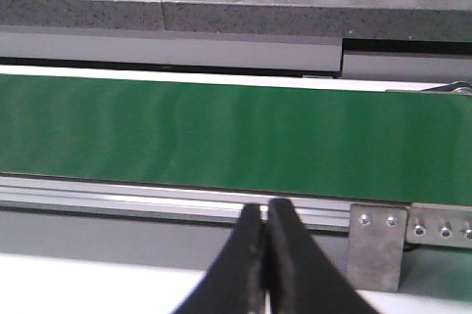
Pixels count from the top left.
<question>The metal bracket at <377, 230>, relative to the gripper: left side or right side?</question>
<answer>Right.</answer>
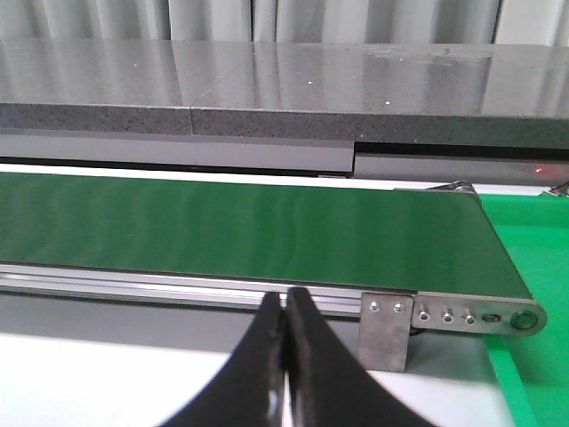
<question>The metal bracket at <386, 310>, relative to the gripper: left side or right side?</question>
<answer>Right.</answer>
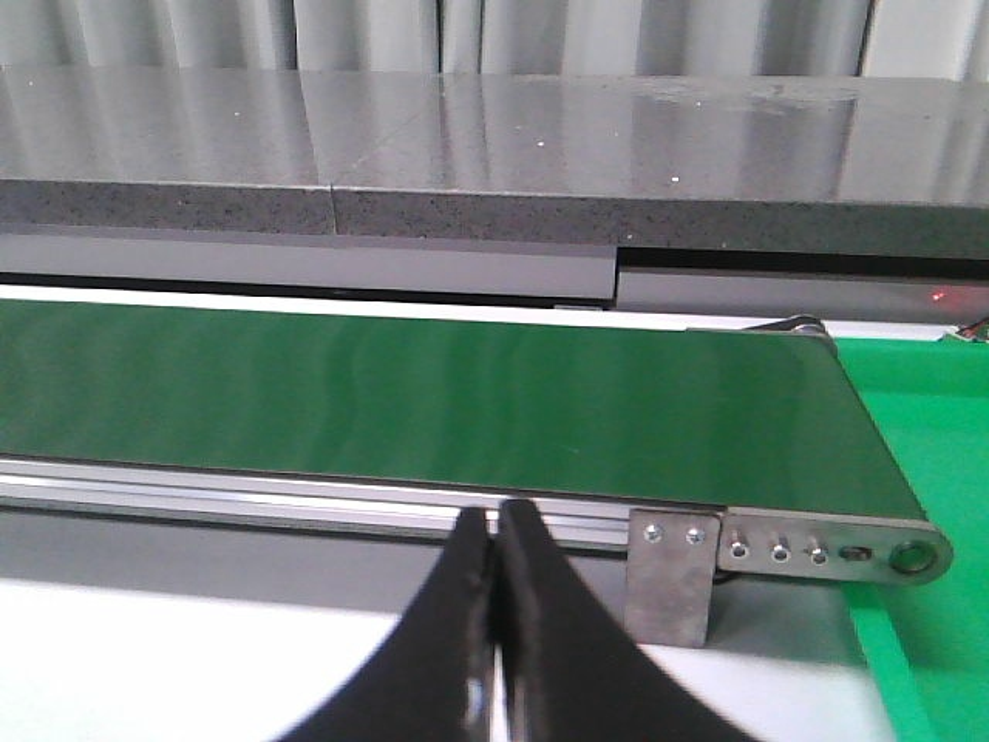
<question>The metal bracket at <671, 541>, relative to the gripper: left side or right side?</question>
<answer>Right.</answer>
